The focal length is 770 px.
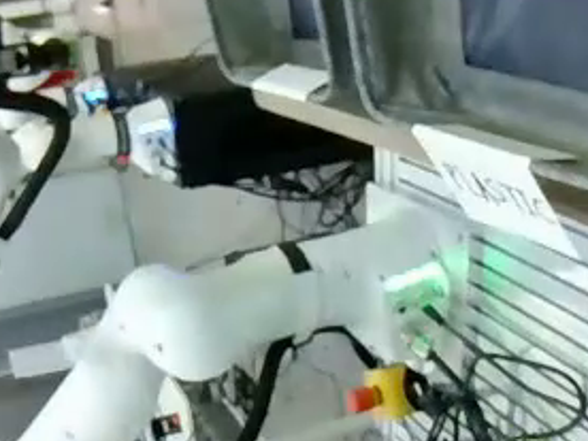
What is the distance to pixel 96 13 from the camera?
216.8 centimetres

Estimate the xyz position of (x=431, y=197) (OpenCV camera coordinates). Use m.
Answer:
(0.173, -0.031, 0.969)

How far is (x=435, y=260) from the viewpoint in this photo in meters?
0.963

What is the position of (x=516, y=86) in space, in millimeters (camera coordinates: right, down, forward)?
(170, -104, 573)

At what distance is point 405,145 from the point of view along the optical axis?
0.757 meters

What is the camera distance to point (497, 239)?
2.863 feet

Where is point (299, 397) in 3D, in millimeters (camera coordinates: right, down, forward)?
(19, 589, 2541)

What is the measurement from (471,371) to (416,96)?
0.440m

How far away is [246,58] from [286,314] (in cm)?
31.2

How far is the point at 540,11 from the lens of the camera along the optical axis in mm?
531

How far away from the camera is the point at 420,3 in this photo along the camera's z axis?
62.1 cm

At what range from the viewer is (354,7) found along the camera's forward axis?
602mm

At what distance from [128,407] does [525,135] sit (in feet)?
1.946

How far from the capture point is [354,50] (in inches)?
24.30

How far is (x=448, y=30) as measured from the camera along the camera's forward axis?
625mm
